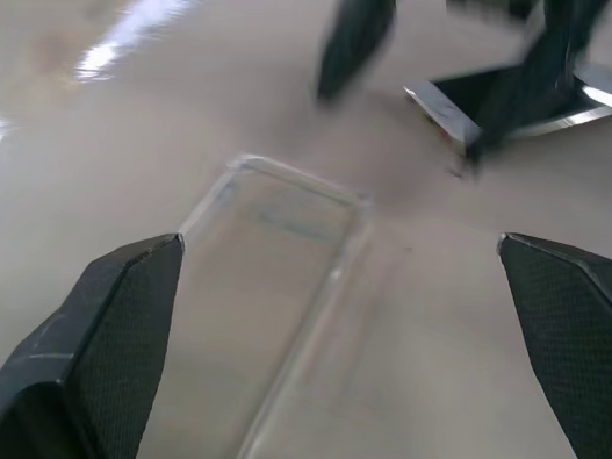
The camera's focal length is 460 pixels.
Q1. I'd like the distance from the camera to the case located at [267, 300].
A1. About 5.7 inches

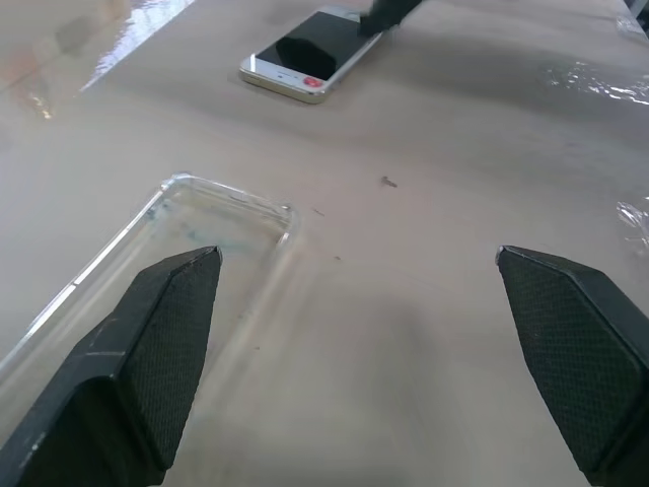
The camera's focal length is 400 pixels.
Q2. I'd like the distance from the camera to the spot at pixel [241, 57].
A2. About 9.0 inches

